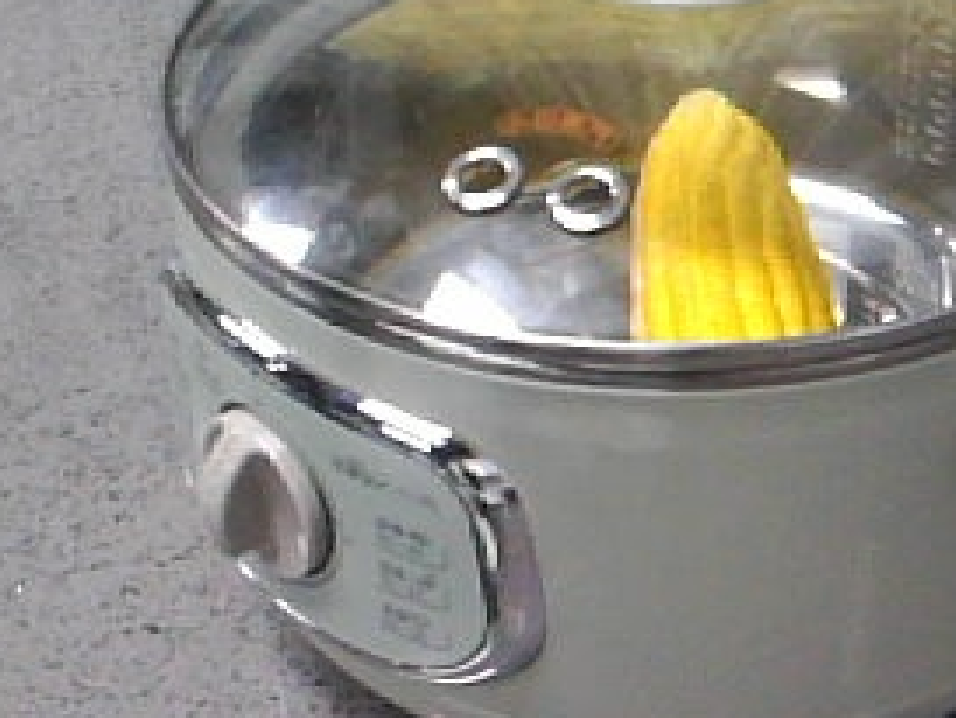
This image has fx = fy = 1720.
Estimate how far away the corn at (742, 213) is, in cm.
41.0
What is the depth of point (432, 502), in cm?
33.9
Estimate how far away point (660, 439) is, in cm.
32.3
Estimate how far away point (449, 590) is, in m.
0.35
